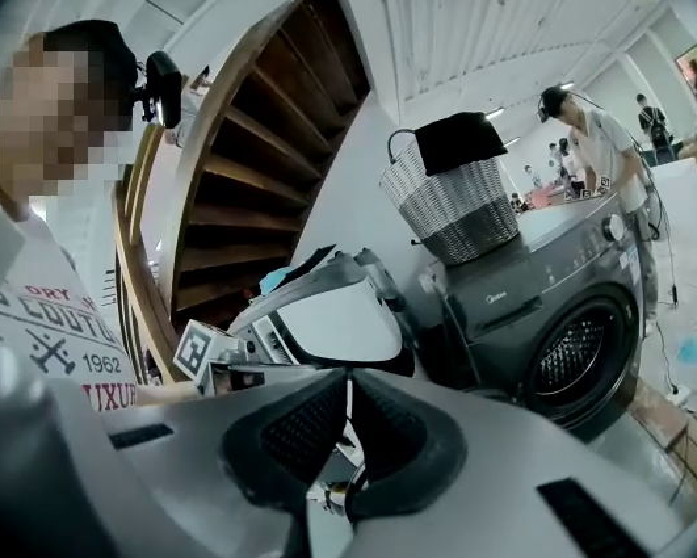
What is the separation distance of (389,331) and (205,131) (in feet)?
3.75

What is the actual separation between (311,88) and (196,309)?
1.75 meters

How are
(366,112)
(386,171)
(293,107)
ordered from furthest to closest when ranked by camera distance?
(366,112)
(293,107)
(386,171)

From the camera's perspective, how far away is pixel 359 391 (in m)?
0.10

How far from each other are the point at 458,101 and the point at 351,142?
2249 mm

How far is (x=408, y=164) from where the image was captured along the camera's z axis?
53.9cm

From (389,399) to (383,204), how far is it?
175.3 centimetres

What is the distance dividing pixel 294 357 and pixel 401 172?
0.68m

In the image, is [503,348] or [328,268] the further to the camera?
[328,268]

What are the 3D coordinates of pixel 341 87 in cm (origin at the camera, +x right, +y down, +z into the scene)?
(-6.5, -155.6, 120.9)

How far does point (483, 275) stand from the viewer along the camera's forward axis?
0.40 metres

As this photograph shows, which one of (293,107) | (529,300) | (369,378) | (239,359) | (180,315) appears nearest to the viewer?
(369,378)

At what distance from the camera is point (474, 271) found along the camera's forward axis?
1.496 feet

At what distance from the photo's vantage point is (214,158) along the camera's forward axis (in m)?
0.80

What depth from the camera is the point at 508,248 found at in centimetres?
44.5

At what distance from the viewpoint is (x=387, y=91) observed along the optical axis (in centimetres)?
141.4

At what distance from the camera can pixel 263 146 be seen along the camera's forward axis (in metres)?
0.99

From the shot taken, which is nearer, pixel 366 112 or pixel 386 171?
pixel 386 171

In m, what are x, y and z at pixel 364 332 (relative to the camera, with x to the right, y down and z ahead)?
(0.049, 0.170, 0.613)

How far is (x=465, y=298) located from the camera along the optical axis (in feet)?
1.31

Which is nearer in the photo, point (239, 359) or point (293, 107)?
point (239, 359)

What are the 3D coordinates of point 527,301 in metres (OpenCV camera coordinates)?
(0.390, 0.054, 0.344)

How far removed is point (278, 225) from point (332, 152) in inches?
33.82
